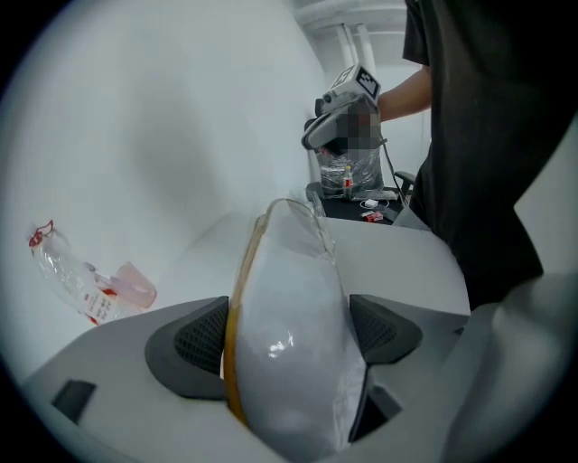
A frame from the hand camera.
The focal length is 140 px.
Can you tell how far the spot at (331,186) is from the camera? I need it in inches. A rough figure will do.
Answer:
35in
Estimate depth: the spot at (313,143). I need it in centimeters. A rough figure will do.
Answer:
19cm
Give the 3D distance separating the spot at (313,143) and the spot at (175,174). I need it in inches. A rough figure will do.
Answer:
14in
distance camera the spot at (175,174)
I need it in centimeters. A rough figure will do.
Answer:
28cm
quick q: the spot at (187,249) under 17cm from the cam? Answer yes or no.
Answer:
no
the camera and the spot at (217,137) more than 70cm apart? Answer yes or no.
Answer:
no
